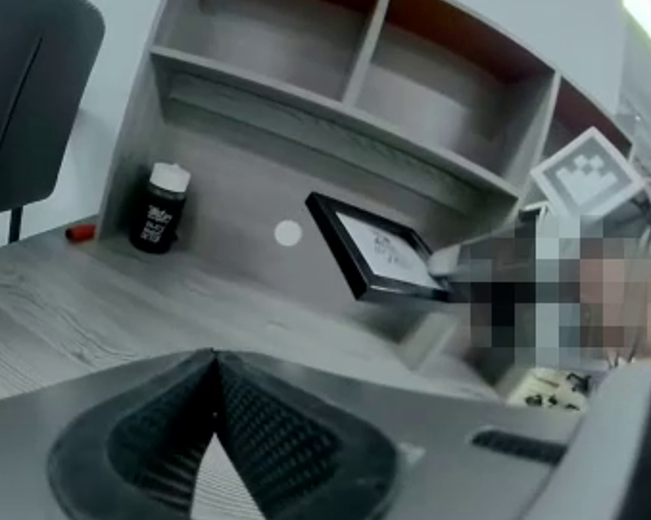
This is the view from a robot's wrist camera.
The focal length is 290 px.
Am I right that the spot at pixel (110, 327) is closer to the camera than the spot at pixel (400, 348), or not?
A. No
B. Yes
B.
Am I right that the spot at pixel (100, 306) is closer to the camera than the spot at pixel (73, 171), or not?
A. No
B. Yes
B.
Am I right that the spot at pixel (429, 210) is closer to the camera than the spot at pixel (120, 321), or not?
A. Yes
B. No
B.
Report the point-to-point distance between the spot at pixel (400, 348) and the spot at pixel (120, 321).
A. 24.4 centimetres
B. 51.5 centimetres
B.
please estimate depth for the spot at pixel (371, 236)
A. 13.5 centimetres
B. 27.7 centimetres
B.
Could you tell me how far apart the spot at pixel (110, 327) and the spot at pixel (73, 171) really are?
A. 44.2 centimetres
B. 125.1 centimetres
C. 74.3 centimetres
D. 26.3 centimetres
A.
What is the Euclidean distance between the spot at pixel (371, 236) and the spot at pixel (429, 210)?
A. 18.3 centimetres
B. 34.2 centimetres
B.
